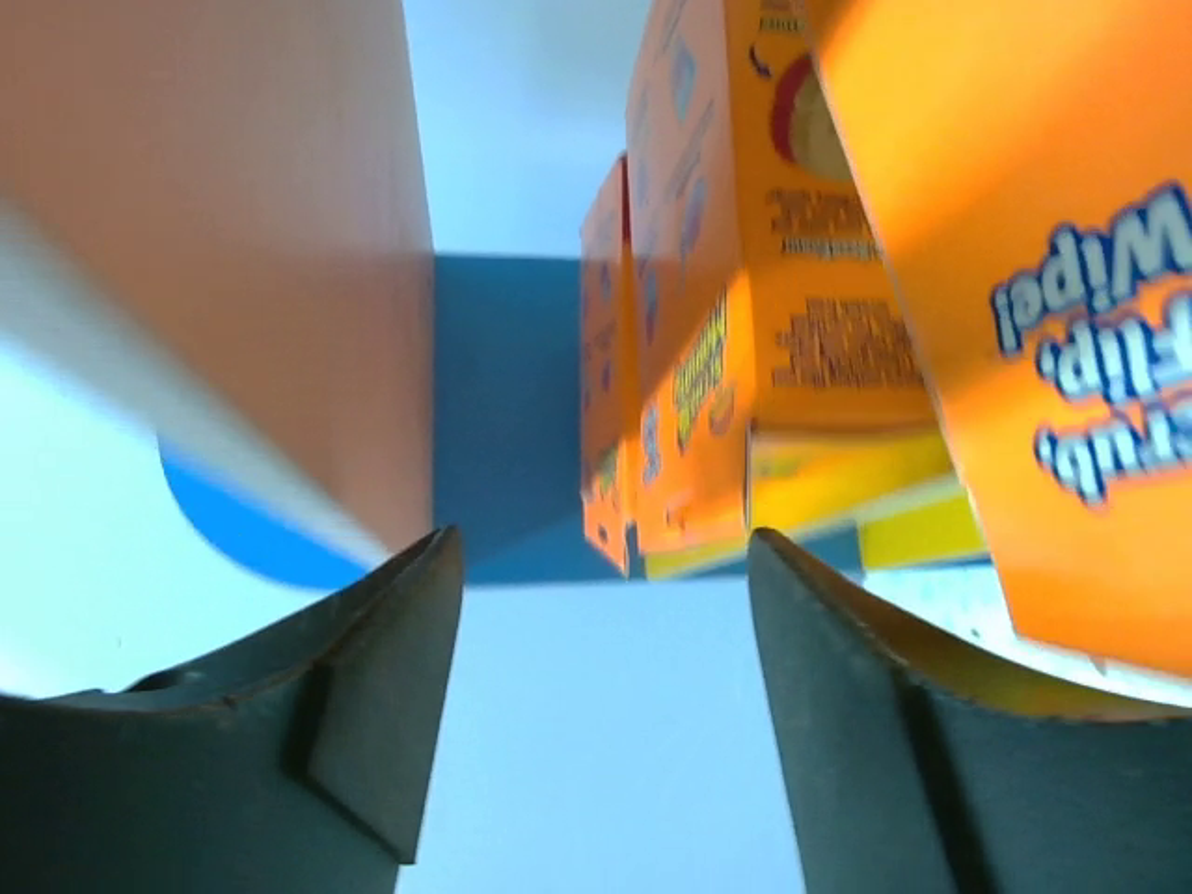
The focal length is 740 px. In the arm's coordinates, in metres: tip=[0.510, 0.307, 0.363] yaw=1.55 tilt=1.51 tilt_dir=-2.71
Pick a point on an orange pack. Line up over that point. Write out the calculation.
Orange pack: pixel (609, 399)
Spot straight below the gripper: (603, 546)
Error right in the picture ≈ -0.125 m
Error up in the picture ≈ 0.072 m
Picture right, in the arm's axes = (cos(yaw), sin(yaw)) = (cos(1.55), sin(1.55)) = (0.021, 1.000)
Picture up, in the arm's axes = (-sin(yaw), cos(yaw)) = (-1.000, 0.021)
Move = error right × picture right + error up × picture up = -0.125 × (0.021, 1.000) + 0.072 × (-1.000, 0.021) = (-0.075, -0.123) m
Target = tip + move = (0.510, 0.307) + (-0.075, -0.123) = (0.435, 0.184) m
Length of the move = √((-0.075)² + (-0.123)²) = 0.144 m
Lined up already (within 0.02 m)? 0.144 ≥ 0.02, so no
